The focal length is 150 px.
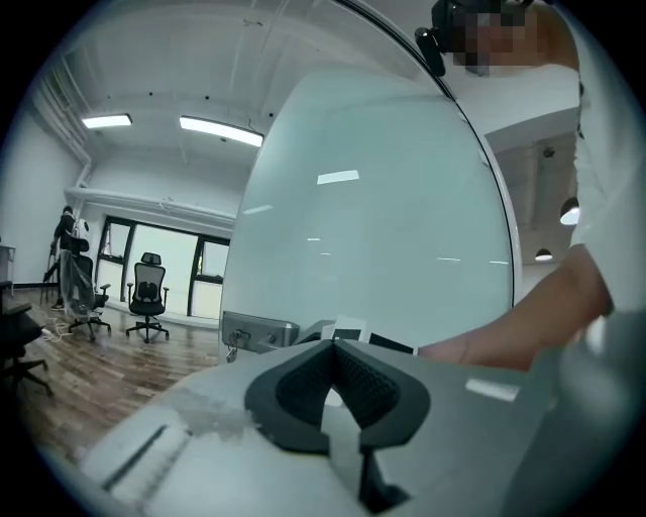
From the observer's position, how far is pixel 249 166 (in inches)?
96.97

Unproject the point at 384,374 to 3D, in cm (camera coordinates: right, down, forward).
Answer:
(2.8, 5.3, 5.9)

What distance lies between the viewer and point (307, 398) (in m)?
0.068

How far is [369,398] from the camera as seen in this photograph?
0.199 ft

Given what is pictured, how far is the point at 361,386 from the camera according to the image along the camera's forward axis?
0.068 meters

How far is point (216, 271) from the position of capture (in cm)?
257.1

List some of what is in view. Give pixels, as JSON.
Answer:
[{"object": "lock plate", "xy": [256, 327]}]

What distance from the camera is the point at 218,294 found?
8.232ft

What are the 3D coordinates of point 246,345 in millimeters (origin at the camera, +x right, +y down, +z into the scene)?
(-129, 142, 217)

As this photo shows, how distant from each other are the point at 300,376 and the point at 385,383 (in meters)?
0.041

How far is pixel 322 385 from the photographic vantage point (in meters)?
0.079

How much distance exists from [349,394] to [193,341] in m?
2.603

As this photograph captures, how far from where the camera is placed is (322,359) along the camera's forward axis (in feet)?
0.273
